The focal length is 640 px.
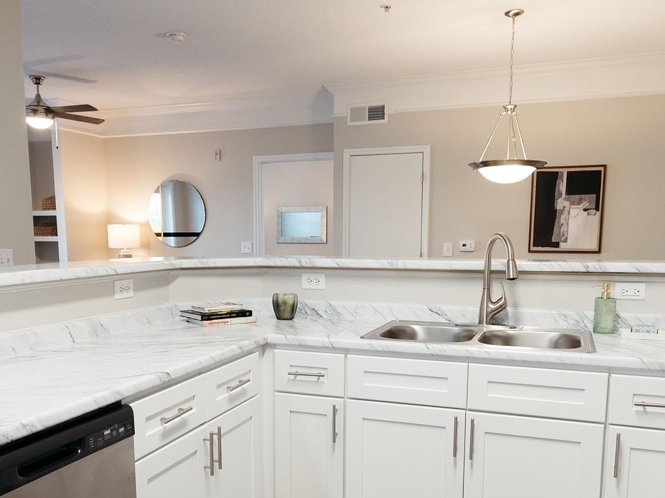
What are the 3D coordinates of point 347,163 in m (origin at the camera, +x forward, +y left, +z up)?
(6.13, -0.13, 0.76)

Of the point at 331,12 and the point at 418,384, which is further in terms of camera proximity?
the point at 331,12

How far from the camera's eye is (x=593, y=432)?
2.06 meters

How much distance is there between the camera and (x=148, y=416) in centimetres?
170

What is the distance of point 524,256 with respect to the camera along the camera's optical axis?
18.3 ft

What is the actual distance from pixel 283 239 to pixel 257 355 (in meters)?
4.40

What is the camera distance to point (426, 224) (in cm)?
591

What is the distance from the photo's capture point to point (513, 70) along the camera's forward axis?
5615 mm

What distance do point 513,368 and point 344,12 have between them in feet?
9.01

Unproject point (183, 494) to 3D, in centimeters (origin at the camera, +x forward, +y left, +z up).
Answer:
(188, 46, -76)

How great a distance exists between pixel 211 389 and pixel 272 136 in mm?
5083

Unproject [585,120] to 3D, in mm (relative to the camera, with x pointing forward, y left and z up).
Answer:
(5514, -2052, 1015)

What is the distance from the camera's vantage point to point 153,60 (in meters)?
5.20

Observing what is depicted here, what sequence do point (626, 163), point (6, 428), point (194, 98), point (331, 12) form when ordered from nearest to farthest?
point (6, 428)
point (331, 12)
point (626, 163)
point (194, 98)

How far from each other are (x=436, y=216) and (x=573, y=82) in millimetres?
1511

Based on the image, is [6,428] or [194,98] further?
[194,98]

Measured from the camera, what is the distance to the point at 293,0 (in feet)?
12.8

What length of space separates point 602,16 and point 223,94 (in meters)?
3.62

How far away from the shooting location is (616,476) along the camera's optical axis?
6.70 ft

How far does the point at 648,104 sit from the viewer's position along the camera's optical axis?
211 inches

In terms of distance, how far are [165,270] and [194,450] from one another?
1087 millimetres

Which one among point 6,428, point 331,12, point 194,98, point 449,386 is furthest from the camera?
point 194,98
